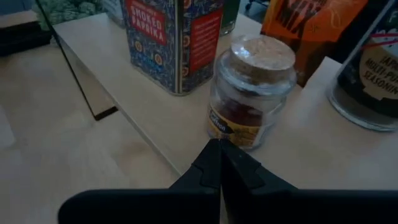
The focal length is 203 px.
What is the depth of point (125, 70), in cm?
16.0
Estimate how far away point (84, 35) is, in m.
0.188
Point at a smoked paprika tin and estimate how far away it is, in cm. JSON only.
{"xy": [171, 37], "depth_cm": 12.0}
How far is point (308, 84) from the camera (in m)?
0.171
